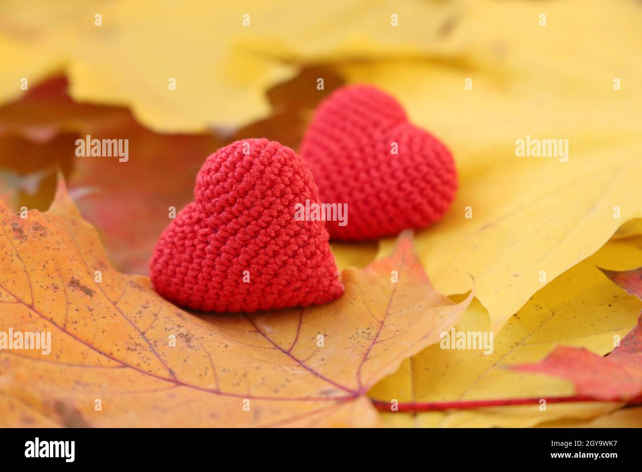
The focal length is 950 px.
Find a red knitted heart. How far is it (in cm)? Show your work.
Pixel: (248, 236)
Edges: (186, 305), (305, 166)
Span in pixels = √((305 − 186)² + (305 − 166)²) = 183 px
Real span ≈ 4.5 cm
Depth = focal length × real span / span in pixels = 950 × 4.5 / 183 = 23.4 cm
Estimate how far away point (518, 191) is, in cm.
27.5
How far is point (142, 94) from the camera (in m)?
0.33
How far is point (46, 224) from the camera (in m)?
0.23
